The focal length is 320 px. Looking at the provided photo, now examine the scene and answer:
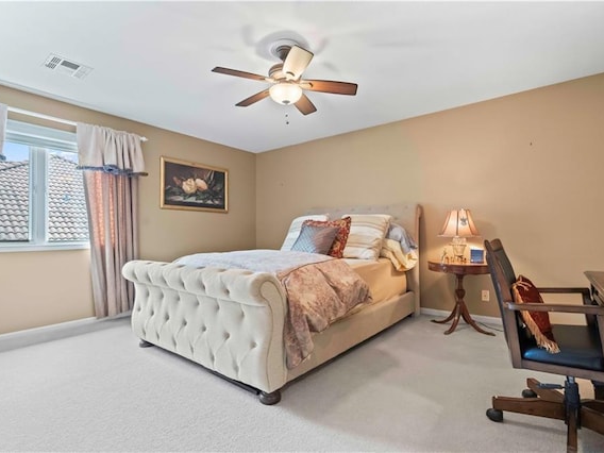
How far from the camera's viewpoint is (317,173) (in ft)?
15.7

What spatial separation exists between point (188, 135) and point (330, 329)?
358 centimetres

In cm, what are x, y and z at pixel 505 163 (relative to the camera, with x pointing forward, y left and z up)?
(322, -214, 66)

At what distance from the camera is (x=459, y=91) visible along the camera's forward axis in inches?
123

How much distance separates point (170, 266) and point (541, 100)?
12.3 ft

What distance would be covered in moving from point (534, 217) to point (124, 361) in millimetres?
3932

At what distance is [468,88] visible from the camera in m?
3.05

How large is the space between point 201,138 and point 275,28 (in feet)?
9.45

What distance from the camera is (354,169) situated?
14.3 ft

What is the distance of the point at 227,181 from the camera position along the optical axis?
5.11 metres

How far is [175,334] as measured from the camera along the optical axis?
97.0 inches

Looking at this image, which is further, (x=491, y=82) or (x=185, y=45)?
(x=491, y=82)

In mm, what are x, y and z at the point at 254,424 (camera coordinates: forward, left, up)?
(1696, 249, -1059)

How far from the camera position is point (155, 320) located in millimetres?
2655

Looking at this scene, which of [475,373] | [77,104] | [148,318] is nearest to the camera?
[475,373]

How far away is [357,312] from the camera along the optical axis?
8.64 feet

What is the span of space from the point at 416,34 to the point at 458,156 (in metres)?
1.71

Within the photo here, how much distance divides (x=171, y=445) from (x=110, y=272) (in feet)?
8.71

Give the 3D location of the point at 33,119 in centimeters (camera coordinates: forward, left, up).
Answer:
(332, 271, 108)

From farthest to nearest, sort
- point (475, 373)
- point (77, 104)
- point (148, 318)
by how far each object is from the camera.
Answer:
point (77, 104)
point (148, 318)
point (475, 373)

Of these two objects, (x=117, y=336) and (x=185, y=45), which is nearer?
(x=185, y=45)

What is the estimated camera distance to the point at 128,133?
151 inches
